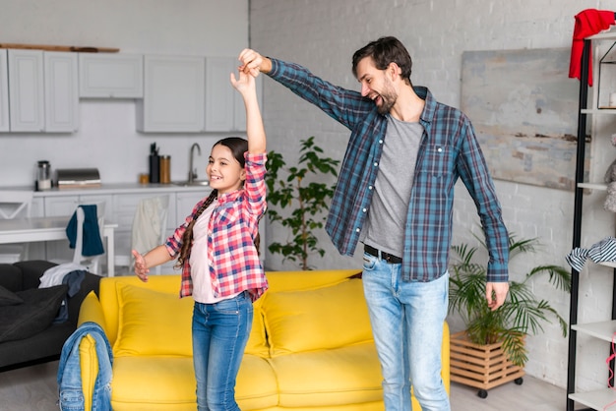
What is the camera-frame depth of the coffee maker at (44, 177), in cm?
720.3
